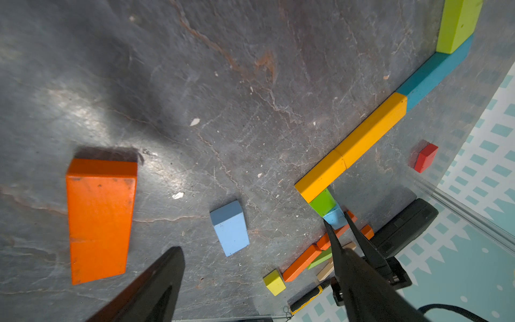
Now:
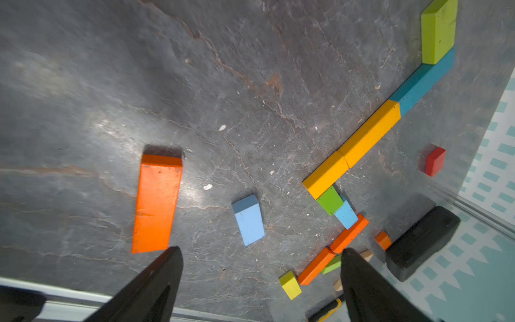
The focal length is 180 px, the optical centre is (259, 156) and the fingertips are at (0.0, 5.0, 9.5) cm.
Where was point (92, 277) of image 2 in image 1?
[22, 311]
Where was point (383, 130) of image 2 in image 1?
[386, 128]
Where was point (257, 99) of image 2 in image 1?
[243, 85]
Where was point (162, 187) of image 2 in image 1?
[107, 204]
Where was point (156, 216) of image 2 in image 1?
[103, 239]
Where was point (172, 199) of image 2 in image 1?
[124, 216]
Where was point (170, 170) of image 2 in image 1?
[117, 181]
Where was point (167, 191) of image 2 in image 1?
[115, 207]
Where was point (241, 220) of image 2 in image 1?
[221, 231]
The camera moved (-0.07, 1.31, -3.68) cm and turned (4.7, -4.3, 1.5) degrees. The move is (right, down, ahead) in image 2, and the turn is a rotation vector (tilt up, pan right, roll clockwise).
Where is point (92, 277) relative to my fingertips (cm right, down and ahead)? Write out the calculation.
In image 1: (22, 311)
Lens distortion: small
Corrected for the turn = (22, 311) rotated by (-4.7, 4.3, -1.5) degrees = (44, 329)
Disparity in y = 329 - 277 = 52 px
Pixels from centre = 329 - 156 = 173 px
Depth = (focal length × move down - pixels from centre × move ahead) / disparity = (180 × 1.31 - 173 × (-3.68)) / 52 = (235.8 - (-636.64)) / 52 = 872.44 / 52 = 16.8 cm
Right of the camera ≈ -15.6 cm
Down from the camera ≈ 10.6 cm
From the fingertips = (right, down, depth) - fingertips = (-15.6, 10.6, 16.8) - (0.0, 5.0, 9.5) = (-15.6, 5.6, 7.3) cm
Between the fingers? no
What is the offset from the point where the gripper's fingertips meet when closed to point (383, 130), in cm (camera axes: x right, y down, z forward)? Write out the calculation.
In image 1: (386, 128)
Lens distortion: small
Corrected for the turn = (386, 128) rotated by (-4.7, 4.3, -1.5) degrees = (405, 138)
Disparity in x = 405 - 383 = 22 px
Pixels from centre = 405 - 259 = 146 px
Depth = (focal length × move right - pixels from centre × move ahead) / disparity = (180 × (-0.07) - 146 × (-3.68)) / 22 = (-12.6 - (-537.28)) / 22 = 524.68 / 22 = 23.8 cm
Right of the camera ≈ 16.5 cm
Down from the camera ≈ -3.2 cm
From the fingertips = (right, down, depth) - fingertips = (16.5, -3.2, 23.8) - (0.0, 5.0, 9.5) = (16.5, -8.2, 14.3) cm
Between the fingers? no
